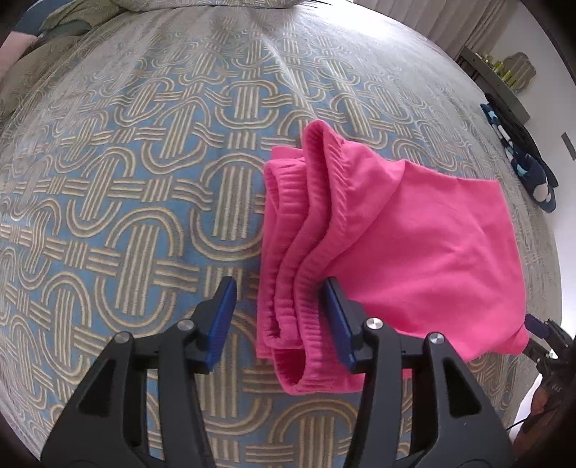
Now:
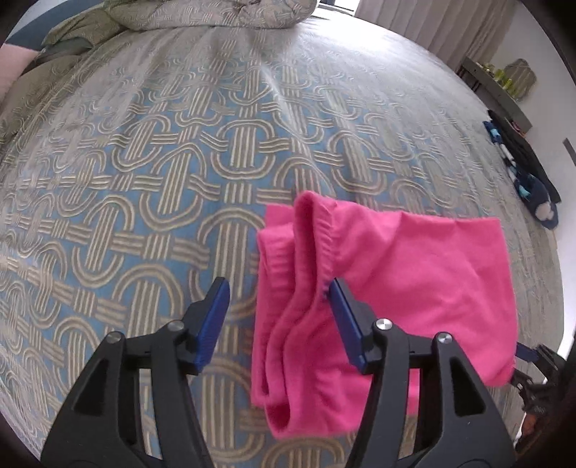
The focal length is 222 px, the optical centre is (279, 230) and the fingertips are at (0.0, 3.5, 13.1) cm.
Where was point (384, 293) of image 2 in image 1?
[395, 231]
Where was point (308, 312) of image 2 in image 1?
[324, 238]
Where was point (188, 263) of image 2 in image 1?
[190, 202]
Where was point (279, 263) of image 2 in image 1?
[290, 186]
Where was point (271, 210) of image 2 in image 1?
[277, 150]
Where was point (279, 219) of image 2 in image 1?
[287, 155]
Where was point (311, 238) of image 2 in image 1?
[324, 163]
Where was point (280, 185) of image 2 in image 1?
[284, 134]
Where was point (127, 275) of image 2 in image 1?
[124, 220]
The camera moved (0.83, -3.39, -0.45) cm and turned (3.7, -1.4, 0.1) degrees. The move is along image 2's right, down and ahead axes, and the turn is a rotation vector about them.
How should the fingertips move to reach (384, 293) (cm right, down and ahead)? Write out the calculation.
Match in image 1: (395, 231)
Lens distortion: too large to triangulate
Depth by eye ≈ 14.2 cm
Right of the camera ≈ 7.5 cm
Down from the camera ≈ 4.5 cm
From the fingertips = (right, down, depth) - fingertips = (7.5, 4.5, 14.2) - (0.0, 3.5, 13.1) = (7.5, 1.0, 1.1) cm
Between the fingers? no
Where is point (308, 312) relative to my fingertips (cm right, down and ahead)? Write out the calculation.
Match in image 1: (324, 238)
Lens distortion: small
With the camera's turn undone = (324, 238) rotated by (-3.7, 1.4, -0.1) degrees = (330, 252)
Disparity in y = 252 - 312 = -60 px
Pixels from centre = 252 - 230 = 22 px
Depth = (focal length · move down - pixels from centre · move ahead) / disparity = (222 · (-3.39) - 22 · (-0.45)) / (-60) = (-752.58 - (-9.9)) / (-60) = -742.68 / (-60) = 12.4 cm
Right of the camera ≈ 1.7 cm
Down from the camera ≈ 4.9 cm
From the fingertips = (right, down, depth) - fingertips = (1.7, 4.9, 12.4) - (0.0, 3.5, 13.1) = (1.7, 1.4, -0.7) cm
Between the fingers? maybe
